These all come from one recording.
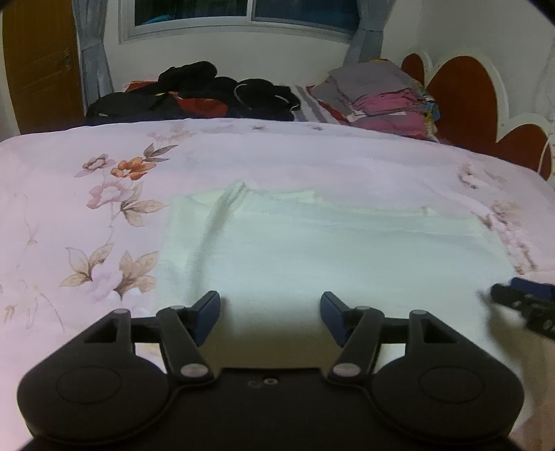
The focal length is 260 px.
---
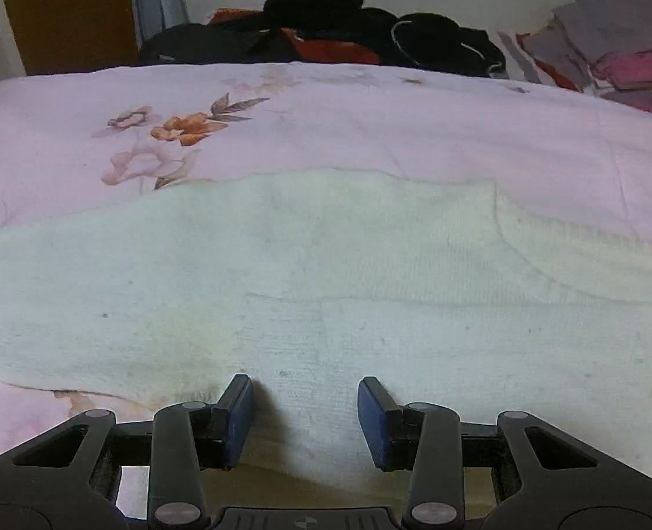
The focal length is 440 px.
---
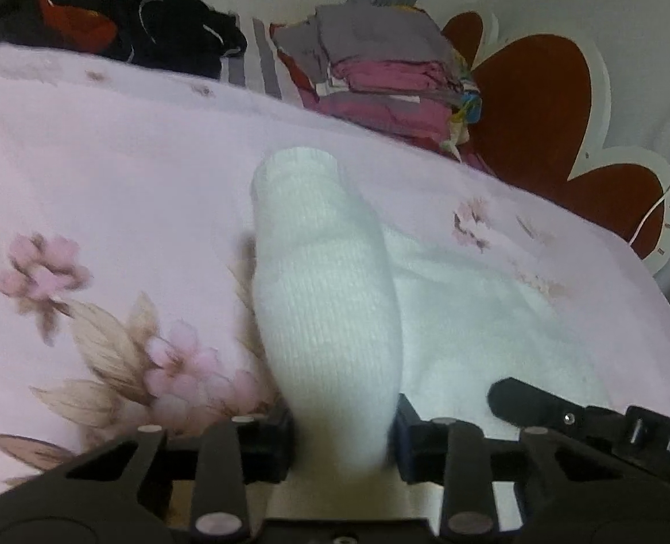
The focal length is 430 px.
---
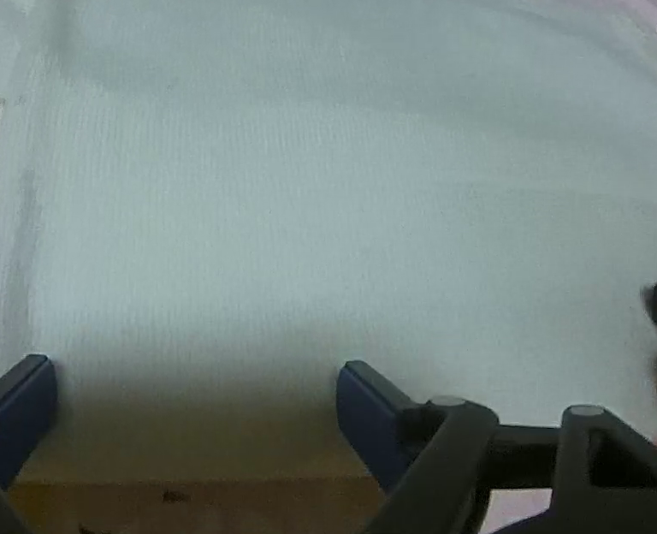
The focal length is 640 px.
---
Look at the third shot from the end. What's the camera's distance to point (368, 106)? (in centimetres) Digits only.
32.8
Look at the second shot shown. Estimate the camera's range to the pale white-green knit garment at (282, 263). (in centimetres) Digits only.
21.1
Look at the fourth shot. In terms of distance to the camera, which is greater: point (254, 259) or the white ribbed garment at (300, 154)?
white ribbed garment at (300, 154)
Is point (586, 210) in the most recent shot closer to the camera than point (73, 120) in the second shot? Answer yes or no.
yes
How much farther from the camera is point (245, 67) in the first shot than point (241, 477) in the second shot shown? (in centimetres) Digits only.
133.6
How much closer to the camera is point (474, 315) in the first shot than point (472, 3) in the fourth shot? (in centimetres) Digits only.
13.7
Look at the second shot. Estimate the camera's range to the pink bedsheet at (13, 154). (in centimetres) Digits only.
31.9
